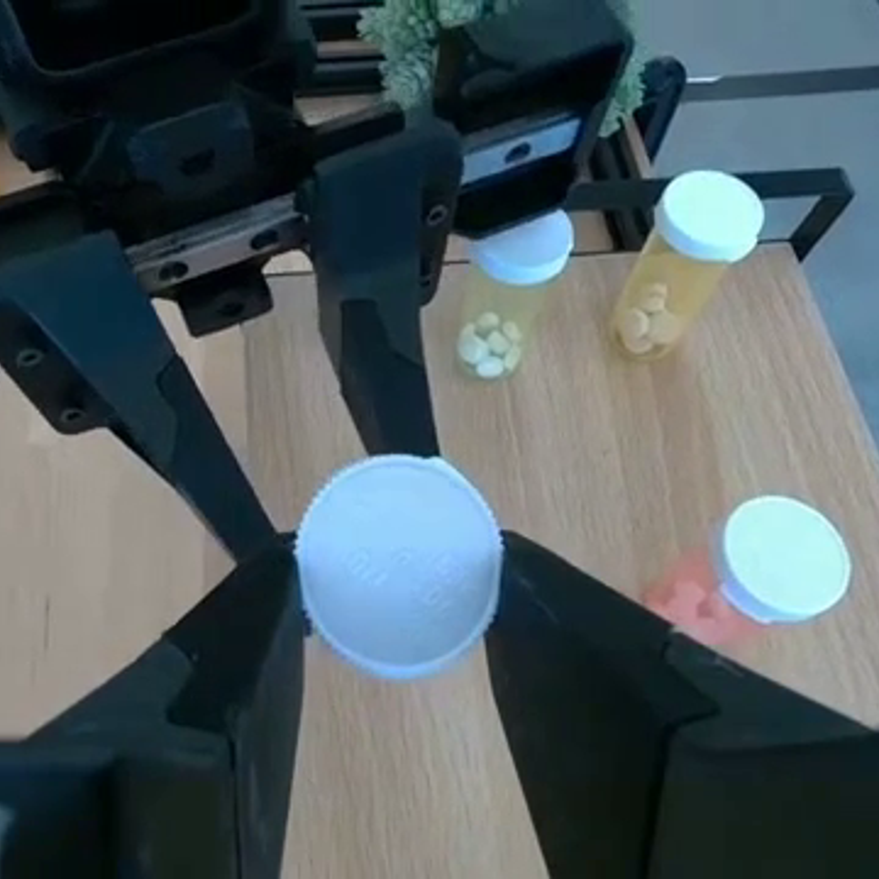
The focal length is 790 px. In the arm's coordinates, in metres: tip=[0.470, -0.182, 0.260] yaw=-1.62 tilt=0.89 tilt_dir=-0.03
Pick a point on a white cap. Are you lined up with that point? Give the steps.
White cap: pixel (396, 562)
Going straight down, the gripper lands at: (400, 572)
Error right in the picture ≈ -0.002 m
Error up in the picture ≈ -0.007 m
Picture right, in the arm's axes = (cos(yaw), sin(yaw)) = (cos(-1.62), sin(-1.62)) = (-0.049, -0.999)
Picture up, in the arm's axes = (-sin(yaw), cos(yaw)) = (0.999, -0.049)
Move = error right * picture right + error up * picture up = -0.002 * (-0.049, -0.999) + (-0.007) * (0.999, -0.049) = (-0.007, 0.002) m
New position = tip + move = (0.470, -0.182) + (-0.007, 0.002) = (0.463, -0.180) m
Distance to move = sqrt((-0.007)^2 + 0.002^2) = 0.007 m
Lined up (within 0.02 m)? 0.007 < 0.02, so yes
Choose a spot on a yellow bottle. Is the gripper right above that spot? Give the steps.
Yellow bottle: pixel (680, 257)
Going straight down, the gripper lands at: (400, 572)
Error right in the picture ≈ 0.087 m
Error up in the picture ≈ 0.115 m
Picture right, in the arm's axes = (cos(yaw), sin(yaw)) = (cos(-1.62), sin(-1.62)) = (-0.049, -0.999)
Picture up, in the arm's axes = (-sin(yaw), cos(yaw)) = (0.999, -0.049)
Move = error right * picture right + error up * picture up = 0.087 * (-0.049, -0.999) + 0.115 * (0.999, -0.049) = (0.111, -0.093) m
New position = tip + move = (0.470, -0.182) + (0.111, -0.093) = (0.581, -0.275) m
Distance to move = sqrt(0.111^2 + (-0.093)^2) = 0.145 m
Lined up (within 0.02 m)? 0.145 >= 0.02, so no
